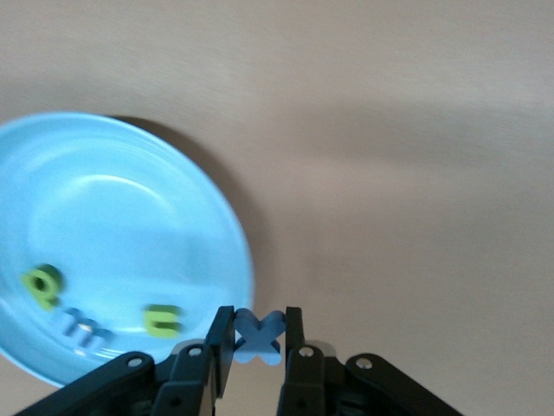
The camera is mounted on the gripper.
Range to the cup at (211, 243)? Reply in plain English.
I don't see the cup anywhere in the frame.
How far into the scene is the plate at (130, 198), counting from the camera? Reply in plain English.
From the viewpoint of this photo, the plate at (130, 198) is 8.6in away.
